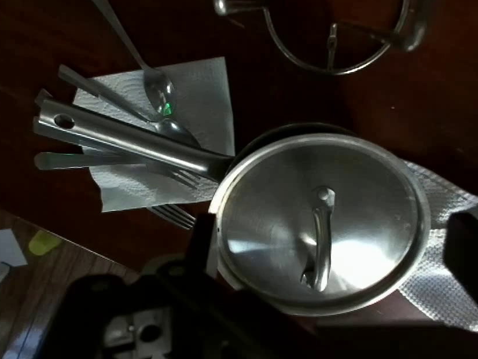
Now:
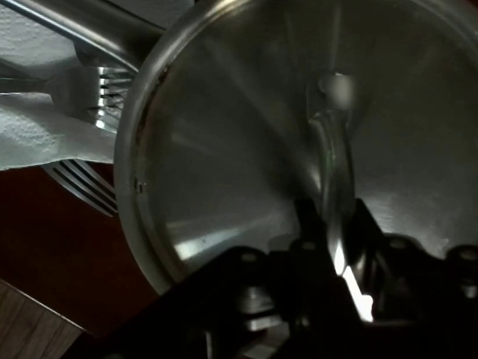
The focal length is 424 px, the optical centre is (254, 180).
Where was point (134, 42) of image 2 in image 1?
[212, 164]
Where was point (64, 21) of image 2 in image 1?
[167, 158]
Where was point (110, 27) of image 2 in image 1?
[196, 161]
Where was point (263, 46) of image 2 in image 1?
[280, 176]
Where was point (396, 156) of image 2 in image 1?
[351, 222]
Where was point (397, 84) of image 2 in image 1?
[351, 189]
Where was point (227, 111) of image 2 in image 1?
[263, 207]
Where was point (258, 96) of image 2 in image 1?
[279, 200]
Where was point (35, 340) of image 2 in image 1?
[99, 264]
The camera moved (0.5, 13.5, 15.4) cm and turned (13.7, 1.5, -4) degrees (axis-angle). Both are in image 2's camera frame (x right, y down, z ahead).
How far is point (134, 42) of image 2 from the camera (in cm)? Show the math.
Same point in image 1: (212, 164)
Lens distortion: small
Corrected for the turn = (212, 164) rotated by (-13.7, -1.5, 4) degrees = (197, 263)
Shift in y = 263 - 42 = 221 px
Pixels from centre = 263 - 180 = 83 px
Depth = (focal length * move down - pixels from centre * move ahead) / shift = (424 * 13.5 - 83 * 15.4) / 221 = (5724 - 1278.2) / 221 = 4445.8 / 221 = 20.1 cm
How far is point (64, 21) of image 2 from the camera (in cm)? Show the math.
Same point in image 1: (167, 158)
Lens distortion: small
Corrected for the turn = (167, 158) rotated by (-13.7, -1.5, 4) degrees = (152, 254)
Shift in y = 254 - 21 = 233 px
Pixels from centre = 254 - 180 = 74 px
Depth = (focal length * move down - pixels from centre * move ahead) / shift = (424 * 13.5 - 74 * 15.4) / 233 = (5724 - 1139.6) / 233 = 4584.4 / 233 = 19.7 cm
